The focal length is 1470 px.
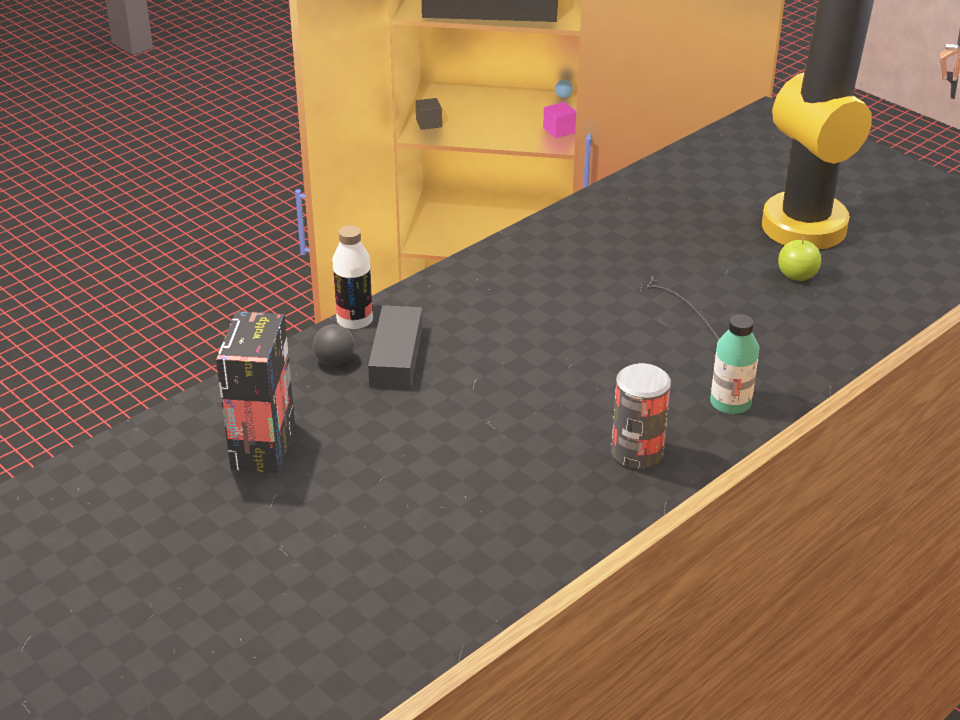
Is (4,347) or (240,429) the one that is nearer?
(240,429)

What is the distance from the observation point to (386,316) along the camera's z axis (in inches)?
80.31

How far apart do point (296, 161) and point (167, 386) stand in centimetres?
105.4

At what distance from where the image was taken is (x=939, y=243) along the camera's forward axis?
226.1 centimetres

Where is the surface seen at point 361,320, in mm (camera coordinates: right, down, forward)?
(-167, -56, 2073)

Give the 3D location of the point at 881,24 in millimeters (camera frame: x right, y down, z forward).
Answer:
(1196, -999, 4381)

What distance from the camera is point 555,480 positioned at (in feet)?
5.984

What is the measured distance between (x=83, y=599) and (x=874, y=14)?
3.426m

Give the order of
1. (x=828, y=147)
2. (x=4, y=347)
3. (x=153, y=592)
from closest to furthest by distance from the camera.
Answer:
1. (x=153, y=592)
2. (x=828, y=147)
3. (x=4, y=347)

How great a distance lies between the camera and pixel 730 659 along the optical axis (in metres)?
1.779

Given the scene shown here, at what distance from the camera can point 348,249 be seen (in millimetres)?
2011

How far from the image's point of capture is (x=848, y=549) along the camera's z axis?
6.207ft

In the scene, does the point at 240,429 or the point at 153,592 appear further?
the point at 240,429

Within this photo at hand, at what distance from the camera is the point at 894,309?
2120mm

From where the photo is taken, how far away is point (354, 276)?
2026 millimetres

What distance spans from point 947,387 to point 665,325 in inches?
15.82

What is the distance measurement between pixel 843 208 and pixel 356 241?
2.564ft
